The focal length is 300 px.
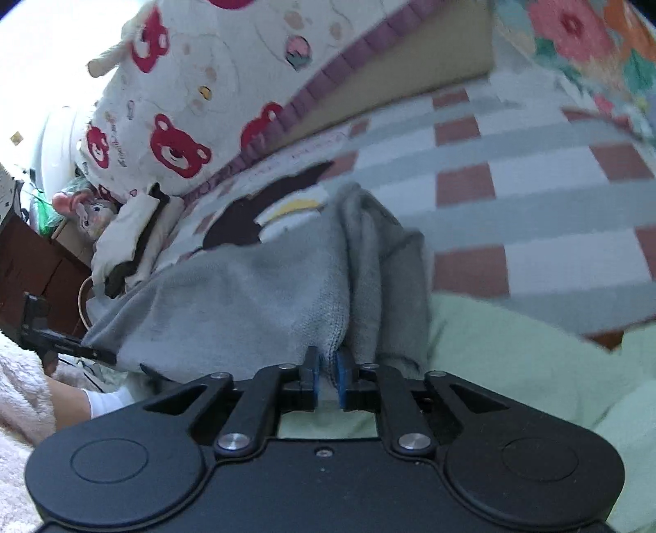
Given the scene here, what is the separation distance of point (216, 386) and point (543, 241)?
0.866 ft

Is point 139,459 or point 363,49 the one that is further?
point 363,49

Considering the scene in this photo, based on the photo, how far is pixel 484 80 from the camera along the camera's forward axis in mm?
412

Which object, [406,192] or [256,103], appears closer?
[406,192]

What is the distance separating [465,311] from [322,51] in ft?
1.878

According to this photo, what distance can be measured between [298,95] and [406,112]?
0.256 m

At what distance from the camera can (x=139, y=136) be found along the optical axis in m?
0.803

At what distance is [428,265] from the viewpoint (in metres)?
0.268

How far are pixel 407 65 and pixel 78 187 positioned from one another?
137.8 centimetres

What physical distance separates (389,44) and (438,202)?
376 mm

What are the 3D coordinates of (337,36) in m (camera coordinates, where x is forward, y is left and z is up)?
(0.446, -0.028, 0.482)

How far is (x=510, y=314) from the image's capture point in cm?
18.6

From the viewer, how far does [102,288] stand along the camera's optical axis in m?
0.822

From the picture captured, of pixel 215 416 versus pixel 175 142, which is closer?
pixel 215 416

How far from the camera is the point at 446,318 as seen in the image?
0.211 m

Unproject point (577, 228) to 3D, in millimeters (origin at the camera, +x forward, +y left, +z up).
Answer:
(193, -222, 50)

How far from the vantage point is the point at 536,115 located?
292mm

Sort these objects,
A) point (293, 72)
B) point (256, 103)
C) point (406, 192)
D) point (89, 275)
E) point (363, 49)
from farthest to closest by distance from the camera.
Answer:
point (89, 275), point (256, 103), point (293, 72), point (363, 49), point (406, 192)

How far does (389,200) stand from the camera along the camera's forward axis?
35.7 centimetres

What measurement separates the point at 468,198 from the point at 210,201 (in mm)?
730

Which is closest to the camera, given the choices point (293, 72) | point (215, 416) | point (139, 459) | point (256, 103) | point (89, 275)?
point (139, 459)

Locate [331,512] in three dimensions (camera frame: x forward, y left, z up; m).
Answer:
(0.040, -0.001, -0.037)

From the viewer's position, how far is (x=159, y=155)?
2.822 ft
